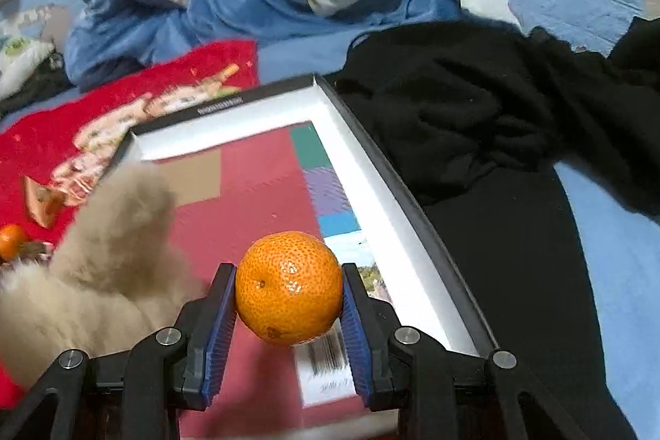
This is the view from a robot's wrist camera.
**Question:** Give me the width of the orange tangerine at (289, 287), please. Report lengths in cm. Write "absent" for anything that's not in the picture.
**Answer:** approximately 3.5 cm

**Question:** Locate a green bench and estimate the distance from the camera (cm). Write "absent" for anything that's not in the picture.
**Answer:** absent

